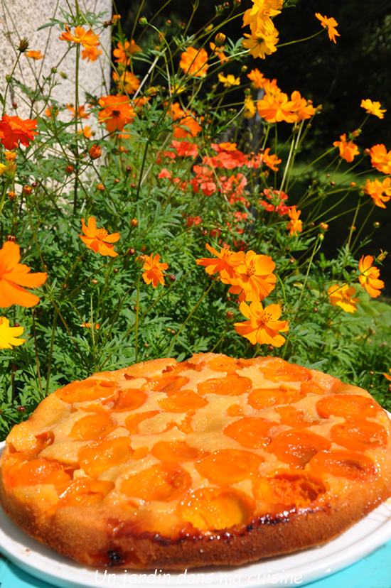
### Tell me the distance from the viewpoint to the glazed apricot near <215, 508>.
Along the camera's viewing axis, the glazed apricot near <215, 508> is 20.2 inches out.

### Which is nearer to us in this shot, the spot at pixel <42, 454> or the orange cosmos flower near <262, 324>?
Comparing the spot at pixel <42, 454> with the orange cosmos flower near <262, 324>, the nearer to the camera is the spot at pixel <42, 454>.

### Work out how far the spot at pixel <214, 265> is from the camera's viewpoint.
The spot at pixel <214, 265> sits 25.2 inches from the camera.

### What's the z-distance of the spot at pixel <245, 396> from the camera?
Seen from the camera, the spot at pixel <245, 396> lies at a depth of 24.0 inches.

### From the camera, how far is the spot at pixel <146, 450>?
From the lens, the spot at pixel <146, 450> is about 21.8 inches away.

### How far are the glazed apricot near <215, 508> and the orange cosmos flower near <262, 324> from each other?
The distance from the glazed apricot near <215, 508> to the orange cosmos flower near <262, 324> is 7.4 inches.

